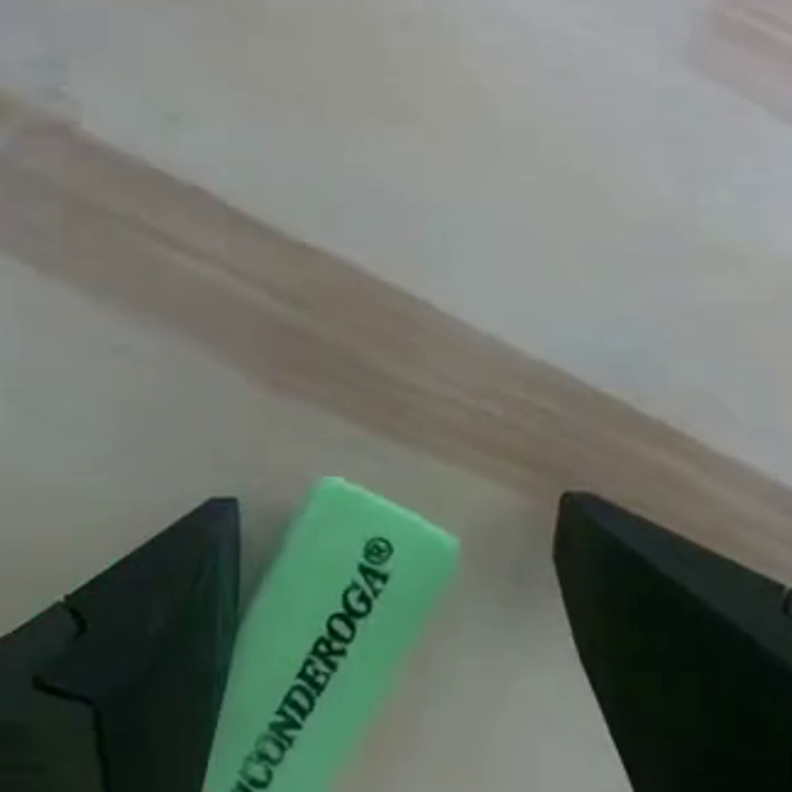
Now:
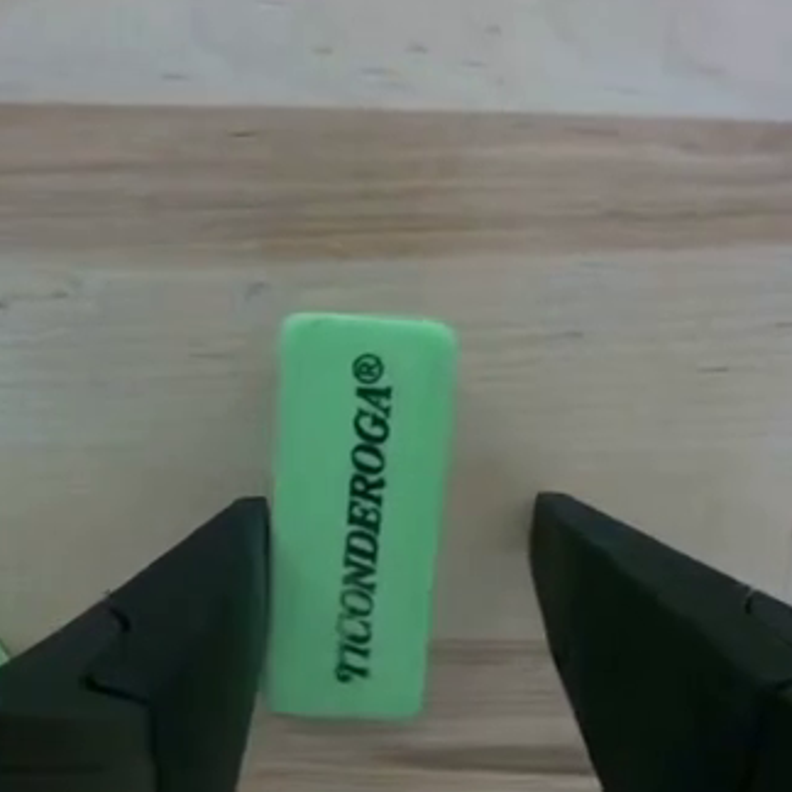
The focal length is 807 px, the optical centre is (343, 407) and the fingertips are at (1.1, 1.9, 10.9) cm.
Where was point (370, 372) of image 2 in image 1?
[378, 555]
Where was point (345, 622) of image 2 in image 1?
[251, 765]
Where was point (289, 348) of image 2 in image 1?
[317, 504]
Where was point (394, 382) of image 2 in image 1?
[394, 571]
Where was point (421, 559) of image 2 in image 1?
[348, 732]
